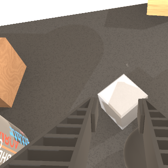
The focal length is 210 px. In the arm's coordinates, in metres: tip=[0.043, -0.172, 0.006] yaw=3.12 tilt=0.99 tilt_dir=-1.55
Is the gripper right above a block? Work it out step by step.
Block: pixel (121, 100)
Where the gripper would land if it went straight down: (121, 133)
Error right in the image ≈ 0.001 m
Error up in the image ≈ 0.016 m
Image right, in the arm's axes = (cos(yaw), sin(yaw)) = (cos(3.12), sin(3.12)) = (-1.000, 0.022)
Image up, in the arm's axes = (-sin(yaw), cos(yaw)) = (-0.022, -1.000)
Move = error right * image right + error up * image up = 0.001 * (-1.000, 0.022) + 0.016 * (-0.022, -1.000) = (-0.001, -0.016) m
Goal = tip + move = (0.043, -0.172) + (-0.001, -0.016) = (0.042, -0.188) m
Length of the move = sqrt((-0.001)^2 + (-0.016)^2) = 0.016 m
Lined up (within 0.02 m)? 0.016 < 0.02, so yes
